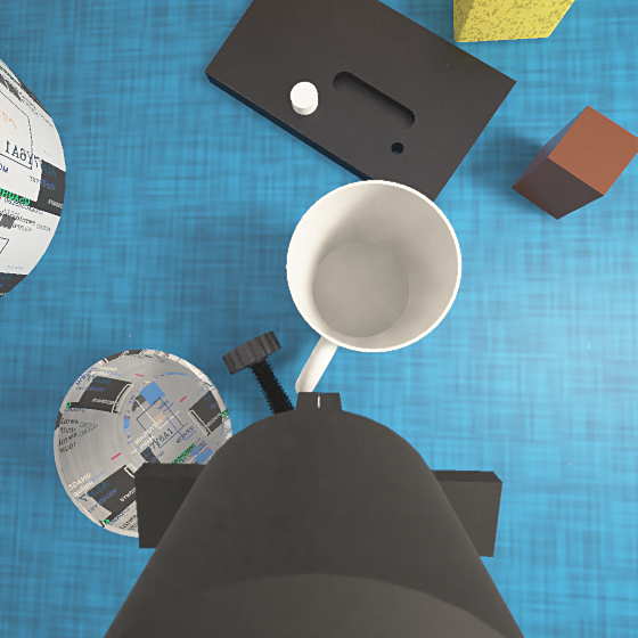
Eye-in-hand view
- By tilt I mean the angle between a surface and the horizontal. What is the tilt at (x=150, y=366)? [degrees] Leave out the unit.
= 64
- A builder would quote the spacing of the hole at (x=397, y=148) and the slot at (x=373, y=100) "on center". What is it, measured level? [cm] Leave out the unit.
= 4
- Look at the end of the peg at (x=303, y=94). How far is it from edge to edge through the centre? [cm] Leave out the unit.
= 2
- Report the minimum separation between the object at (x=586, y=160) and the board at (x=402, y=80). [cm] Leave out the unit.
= 4
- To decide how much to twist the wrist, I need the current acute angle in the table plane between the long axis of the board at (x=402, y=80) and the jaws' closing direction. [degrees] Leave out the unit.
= 33
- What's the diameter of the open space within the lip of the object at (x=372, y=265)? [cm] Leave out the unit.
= 8
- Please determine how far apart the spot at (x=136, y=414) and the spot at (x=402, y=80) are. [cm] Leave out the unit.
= 31
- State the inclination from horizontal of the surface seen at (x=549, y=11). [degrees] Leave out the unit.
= 90
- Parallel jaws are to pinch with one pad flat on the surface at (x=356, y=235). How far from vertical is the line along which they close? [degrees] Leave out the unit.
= 84
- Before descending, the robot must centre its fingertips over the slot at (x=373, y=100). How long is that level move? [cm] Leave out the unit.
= 21
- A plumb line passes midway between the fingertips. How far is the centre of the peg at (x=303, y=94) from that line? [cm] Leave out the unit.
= 21
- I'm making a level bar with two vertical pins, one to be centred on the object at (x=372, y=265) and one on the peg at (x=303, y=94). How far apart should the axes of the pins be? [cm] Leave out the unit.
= 14
